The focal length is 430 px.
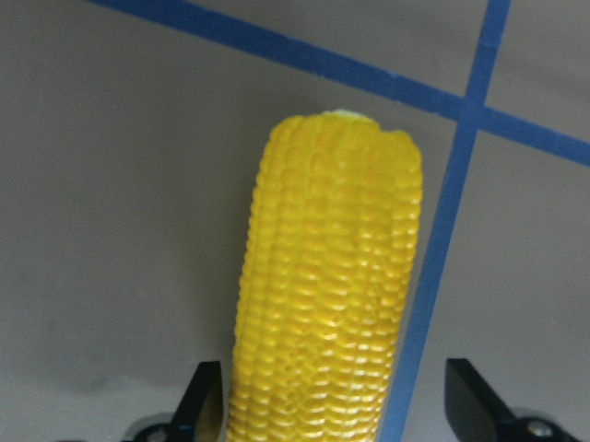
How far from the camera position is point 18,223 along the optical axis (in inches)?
5.30

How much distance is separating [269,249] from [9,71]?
0.097 metres

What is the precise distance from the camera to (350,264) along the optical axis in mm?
115

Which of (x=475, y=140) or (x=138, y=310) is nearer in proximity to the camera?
(x=138, y=310)

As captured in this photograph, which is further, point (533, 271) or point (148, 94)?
point (533, 271)

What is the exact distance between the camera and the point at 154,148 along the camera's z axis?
0.469 feet

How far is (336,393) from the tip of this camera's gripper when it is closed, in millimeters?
43

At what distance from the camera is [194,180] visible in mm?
148

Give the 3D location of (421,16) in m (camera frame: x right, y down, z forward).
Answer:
(0.047, -0.079, 0.164)

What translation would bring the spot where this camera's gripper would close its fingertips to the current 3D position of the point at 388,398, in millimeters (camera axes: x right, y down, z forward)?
(26, 16, 18)

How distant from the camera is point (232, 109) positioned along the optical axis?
14.9 cm

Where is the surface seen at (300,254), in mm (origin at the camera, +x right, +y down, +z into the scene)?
(1, 9, 117)

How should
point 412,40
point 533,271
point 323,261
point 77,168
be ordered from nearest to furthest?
point 323,261 → point 77,168 → point 412,40 → point 533,271

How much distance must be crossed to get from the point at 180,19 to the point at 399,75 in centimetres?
8.2

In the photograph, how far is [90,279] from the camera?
0.466 ft

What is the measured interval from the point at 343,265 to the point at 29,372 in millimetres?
111

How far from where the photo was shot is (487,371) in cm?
19.0

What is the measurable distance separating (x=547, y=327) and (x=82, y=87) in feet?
0.704

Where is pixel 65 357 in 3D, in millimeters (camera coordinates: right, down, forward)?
(-78, 46, 142)

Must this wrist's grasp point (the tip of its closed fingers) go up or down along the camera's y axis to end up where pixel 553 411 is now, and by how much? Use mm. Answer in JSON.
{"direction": "down", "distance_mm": 33}

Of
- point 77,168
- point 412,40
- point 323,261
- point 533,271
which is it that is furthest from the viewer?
point 533,271

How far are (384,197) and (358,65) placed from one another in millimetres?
67

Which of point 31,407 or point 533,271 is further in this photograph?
point 533,271

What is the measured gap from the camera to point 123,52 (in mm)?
137

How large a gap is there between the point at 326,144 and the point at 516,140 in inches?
4.23

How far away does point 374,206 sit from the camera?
0.380ft

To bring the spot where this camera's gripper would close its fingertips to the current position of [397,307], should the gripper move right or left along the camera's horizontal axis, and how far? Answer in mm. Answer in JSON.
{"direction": "right", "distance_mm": 18}
